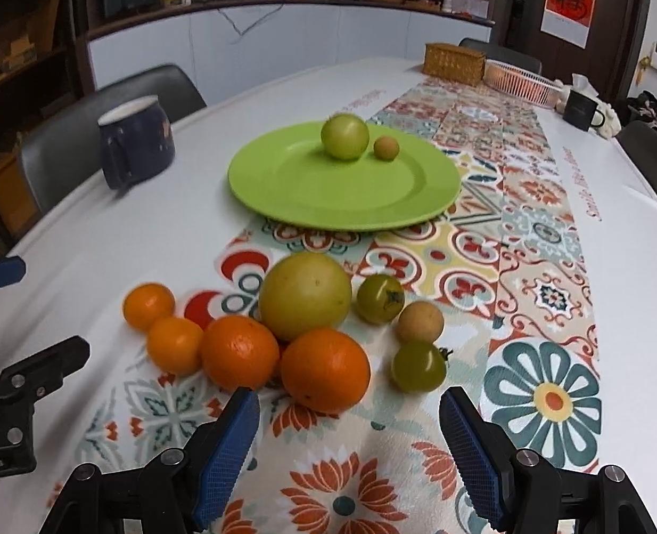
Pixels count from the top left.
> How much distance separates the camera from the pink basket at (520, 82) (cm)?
About 68.7 cm
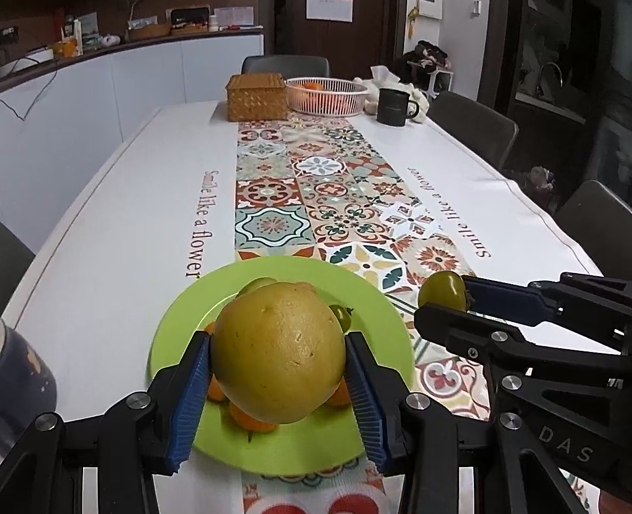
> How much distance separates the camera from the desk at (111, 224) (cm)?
About 40.6 cm
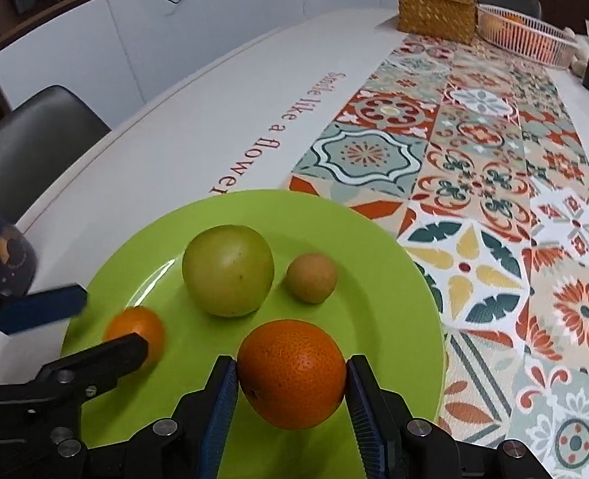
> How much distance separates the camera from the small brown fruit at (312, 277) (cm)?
About 17.3 cm
